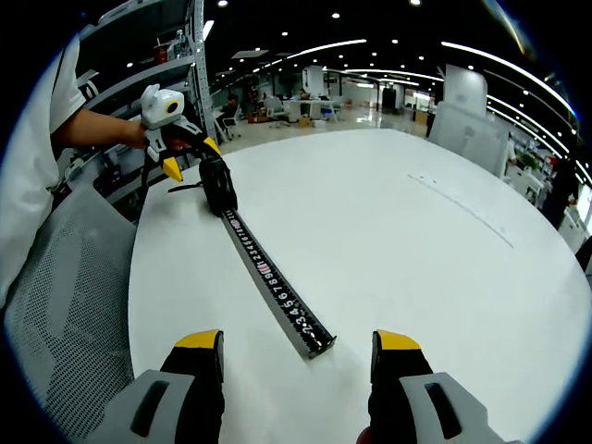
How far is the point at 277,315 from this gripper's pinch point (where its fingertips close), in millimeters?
48

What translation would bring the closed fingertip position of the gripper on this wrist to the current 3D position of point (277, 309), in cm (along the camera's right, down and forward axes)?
(-2.3, 0.8, 4.5)

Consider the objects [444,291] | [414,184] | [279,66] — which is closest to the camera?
[444,291]

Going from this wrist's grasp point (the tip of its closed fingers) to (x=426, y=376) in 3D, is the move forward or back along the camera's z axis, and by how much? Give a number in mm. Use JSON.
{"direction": "back", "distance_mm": 77}

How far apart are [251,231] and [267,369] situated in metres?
0.17

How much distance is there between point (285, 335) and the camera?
152 millimetres

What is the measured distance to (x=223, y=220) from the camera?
29.2 centimetres

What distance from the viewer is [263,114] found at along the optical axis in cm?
458.7

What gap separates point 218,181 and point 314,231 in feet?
0.56

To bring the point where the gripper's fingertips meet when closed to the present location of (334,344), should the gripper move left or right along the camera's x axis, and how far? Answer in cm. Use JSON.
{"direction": "right", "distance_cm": 2.6}

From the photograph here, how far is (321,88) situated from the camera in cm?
470.8

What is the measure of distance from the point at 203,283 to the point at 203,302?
0.02 m

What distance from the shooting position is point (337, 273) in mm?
196

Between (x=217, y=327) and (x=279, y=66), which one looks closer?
(x=217, y=327)

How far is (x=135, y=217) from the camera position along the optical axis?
1.16 metres

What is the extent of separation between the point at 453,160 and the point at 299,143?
53.0cm

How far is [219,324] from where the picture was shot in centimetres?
15.9

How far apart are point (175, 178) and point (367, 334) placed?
345mm

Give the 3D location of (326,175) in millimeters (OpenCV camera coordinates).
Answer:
(56, -115, 371)

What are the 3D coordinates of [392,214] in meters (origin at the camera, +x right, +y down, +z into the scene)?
(0.136, -0.029, 0.261)

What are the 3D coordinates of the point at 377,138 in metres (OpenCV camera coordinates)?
(0.287, -0.346, 0.609)

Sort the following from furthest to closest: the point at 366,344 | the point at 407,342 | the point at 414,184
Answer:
the point at 414,184
the point at 366,344
the point at 407,342

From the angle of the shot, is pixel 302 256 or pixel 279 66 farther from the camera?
pixel 279 66

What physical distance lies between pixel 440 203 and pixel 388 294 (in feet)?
0.75

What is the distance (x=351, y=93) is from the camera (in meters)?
4.68

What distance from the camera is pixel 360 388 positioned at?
0.11 metres

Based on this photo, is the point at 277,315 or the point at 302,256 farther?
the point at 302,256
